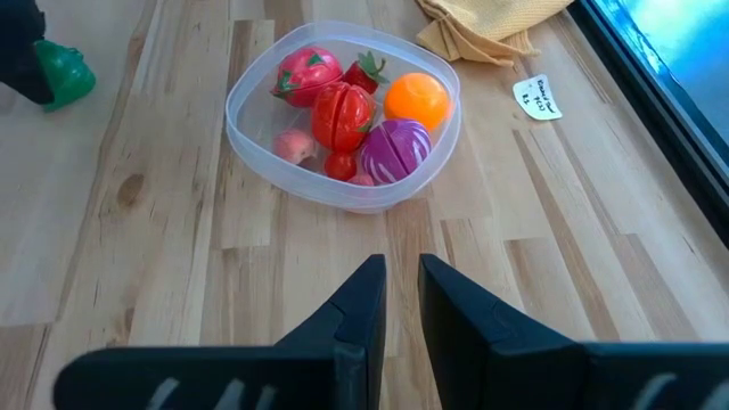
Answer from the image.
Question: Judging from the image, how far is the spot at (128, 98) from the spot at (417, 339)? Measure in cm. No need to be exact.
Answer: Just about 34 centimetres.

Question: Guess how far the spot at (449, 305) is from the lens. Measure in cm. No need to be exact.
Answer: Maybe 7 centimetres.

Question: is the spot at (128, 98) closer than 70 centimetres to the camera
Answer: Yes.

